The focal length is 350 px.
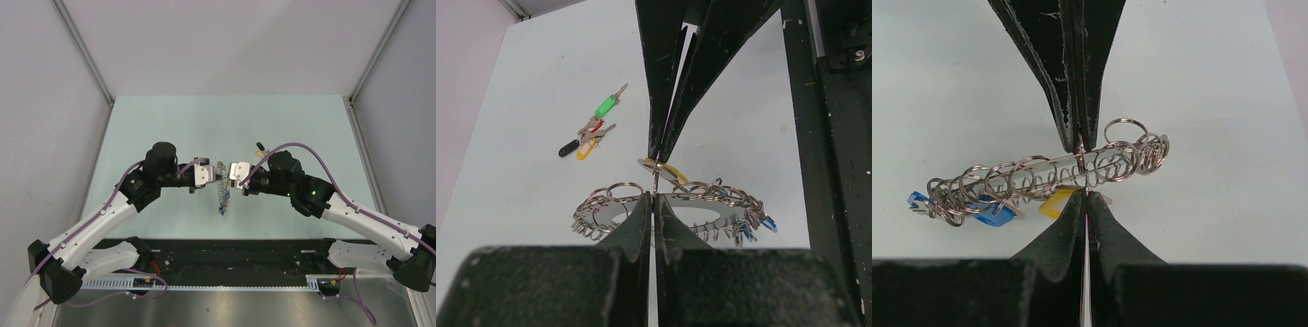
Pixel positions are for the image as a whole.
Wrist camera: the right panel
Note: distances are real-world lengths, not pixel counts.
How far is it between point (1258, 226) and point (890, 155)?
50.0 cm

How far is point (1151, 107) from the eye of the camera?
0.501m

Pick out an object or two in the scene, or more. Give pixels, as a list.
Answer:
- yellow-headed key (1057, 202)

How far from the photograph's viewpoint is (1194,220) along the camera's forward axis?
1.586 feet

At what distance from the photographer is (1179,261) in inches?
17.89

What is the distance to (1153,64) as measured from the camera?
52.4cm

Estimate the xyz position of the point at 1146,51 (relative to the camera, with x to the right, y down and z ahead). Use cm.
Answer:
(8.4, -16.7, 52.4)

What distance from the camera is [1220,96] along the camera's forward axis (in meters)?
0.573

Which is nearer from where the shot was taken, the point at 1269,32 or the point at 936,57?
the point at 936,57

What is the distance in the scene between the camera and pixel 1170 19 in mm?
567

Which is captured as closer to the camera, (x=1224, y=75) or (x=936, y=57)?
(x=936, y=57)

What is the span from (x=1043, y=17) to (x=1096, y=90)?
0.035m

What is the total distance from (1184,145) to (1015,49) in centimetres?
26.7

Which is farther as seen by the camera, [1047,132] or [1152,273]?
[1047,132]

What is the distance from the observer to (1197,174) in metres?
0.507

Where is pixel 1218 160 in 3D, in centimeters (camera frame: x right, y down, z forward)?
(19.6, -0.4, 53.3)

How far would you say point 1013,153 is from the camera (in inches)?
15.57

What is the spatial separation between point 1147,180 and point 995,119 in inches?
8.24
